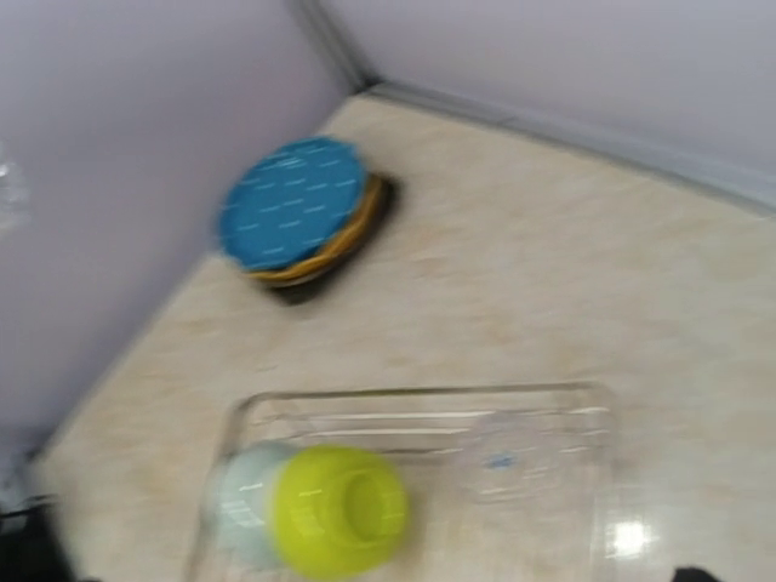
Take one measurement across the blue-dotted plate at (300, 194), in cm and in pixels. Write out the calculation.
True span ≈ 19.3 cm
Opposite edges: (233, 257), (351, 145)
Apparent span = √((351 − 233)² + (257 − 145)²) = 163 px
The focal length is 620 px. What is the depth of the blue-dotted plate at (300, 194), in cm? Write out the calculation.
Distance = focal length × true span / apparent span = 620 × 19.3 / 163 = 73.4 cm
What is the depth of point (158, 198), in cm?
82.1
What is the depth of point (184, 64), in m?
0.770
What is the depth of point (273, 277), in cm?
67.8
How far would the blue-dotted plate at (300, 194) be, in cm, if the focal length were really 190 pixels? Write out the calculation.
Distance = focal length × true span / apparent span = 190 × 19.3 / 163 = 22.5 cm
